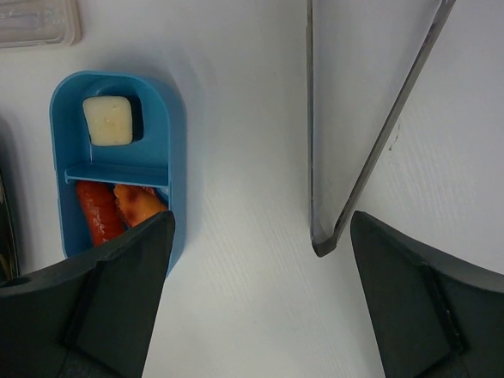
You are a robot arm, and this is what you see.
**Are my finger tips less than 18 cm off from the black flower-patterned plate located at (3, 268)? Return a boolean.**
false

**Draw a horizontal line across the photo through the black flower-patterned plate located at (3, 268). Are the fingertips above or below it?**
above

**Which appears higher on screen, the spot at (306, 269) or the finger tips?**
the finger tips

